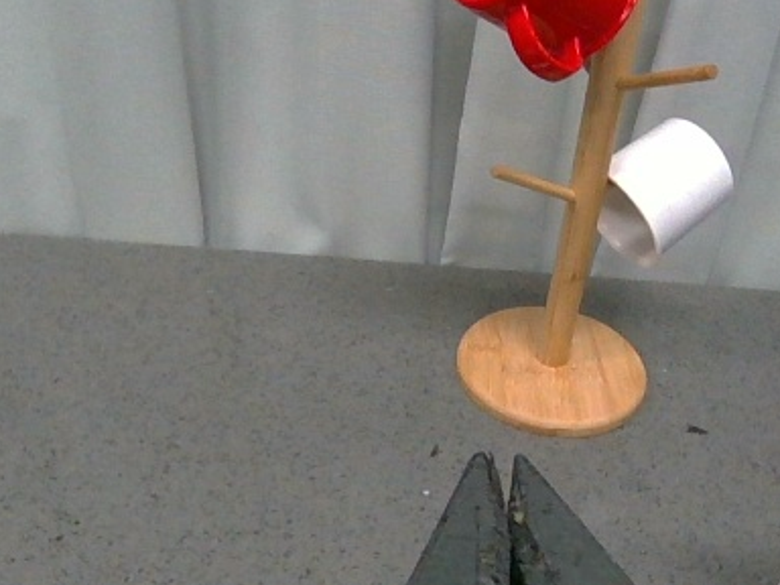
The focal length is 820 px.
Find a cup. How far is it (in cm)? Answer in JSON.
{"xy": [669, 179], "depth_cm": 47.4}
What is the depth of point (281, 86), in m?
0.600
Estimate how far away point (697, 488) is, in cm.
48.5
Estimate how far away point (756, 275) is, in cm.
68.2
